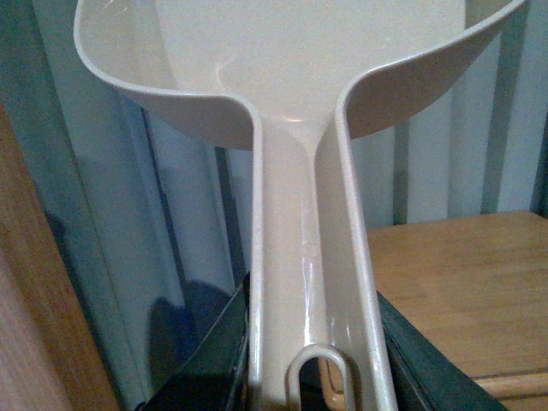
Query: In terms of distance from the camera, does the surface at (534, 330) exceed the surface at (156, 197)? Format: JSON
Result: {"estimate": false}
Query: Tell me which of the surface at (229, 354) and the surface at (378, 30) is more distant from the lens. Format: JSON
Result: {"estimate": "surface at (378, 30)"}
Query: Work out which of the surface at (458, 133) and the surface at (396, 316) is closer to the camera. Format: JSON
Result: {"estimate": "surface at (396, 316)"}
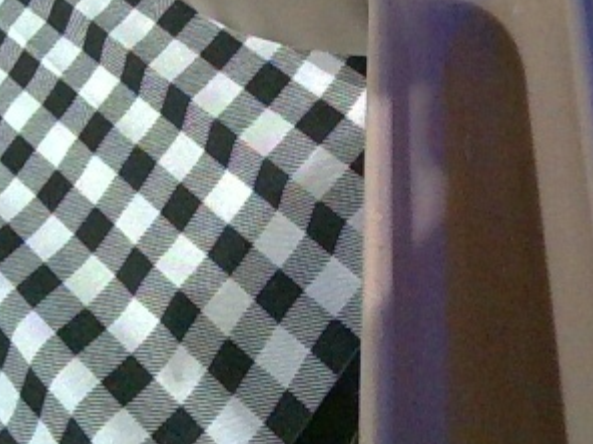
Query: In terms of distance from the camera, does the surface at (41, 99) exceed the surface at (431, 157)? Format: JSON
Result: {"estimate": true}
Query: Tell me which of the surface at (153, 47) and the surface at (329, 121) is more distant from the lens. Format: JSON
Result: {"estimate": "surface at (153, 47)"}
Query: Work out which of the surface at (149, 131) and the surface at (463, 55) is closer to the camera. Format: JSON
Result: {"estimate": "surface at (463, 55)"}
